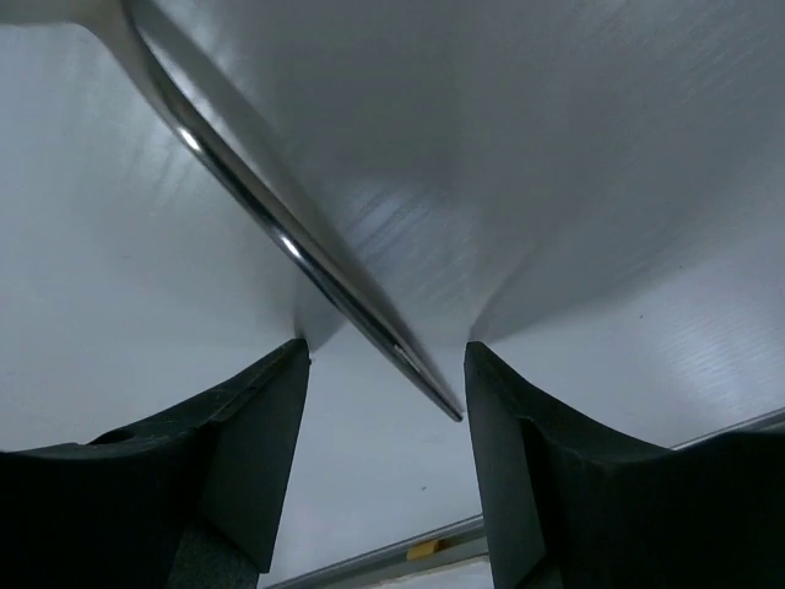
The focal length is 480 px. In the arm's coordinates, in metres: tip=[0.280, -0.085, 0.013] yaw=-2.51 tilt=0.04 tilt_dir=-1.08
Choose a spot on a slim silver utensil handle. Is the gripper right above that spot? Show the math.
Slim silver utensil handle: at (113, 27)
Going straight down, the gripper lands at: (384, 346)
Offset right in the image ≈ -0.042 m
Offset up in the image ≈ 0.095 m
Image right, in the arm's axes = (cos(yaw), sin(yaw)) = (cos(-2.51), sin(-2.51)) = (-0.807, -0.590)
Image up, in the arm's axes = (-sin(yaw), cos(yaw)) = (0.590, -0.807)
Move = offset right · image right + offset up · image up = -0.042 · (-0.807, -0.590) + 0.095 · (0.590, -0.807) = (0.090, -0.052) m
New position = tip + move = (0.280, -0.085) + (0.090, -0.052) = (0.370, -0.137) m
Length of the move = √(0.090² + (-0.052)²) = 0.104 m
Lined up (within 0.02 m)? 0.104 ≥ 0.02, so no
